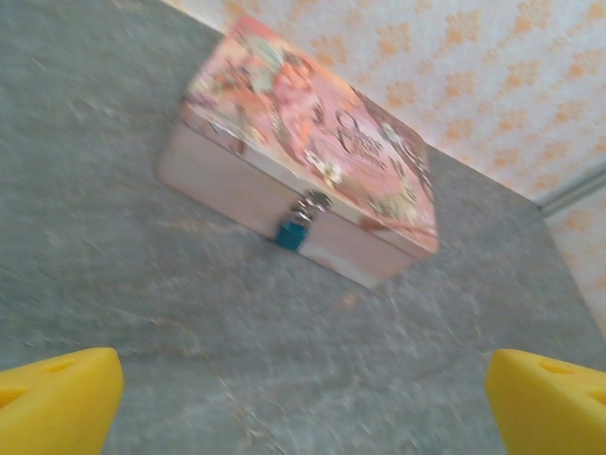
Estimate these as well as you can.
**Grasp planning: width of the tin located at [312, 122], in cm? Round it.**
24cm or so.

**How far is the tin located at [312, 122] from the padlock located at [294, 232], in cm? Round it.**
Roughly 10cm in a straight line.

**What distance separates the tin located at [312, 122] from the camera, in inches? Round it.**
The camera is 13in from the tin located at [312, 122].

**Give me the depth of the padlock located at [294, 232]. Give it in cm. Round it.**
I'd estimate 31cm.

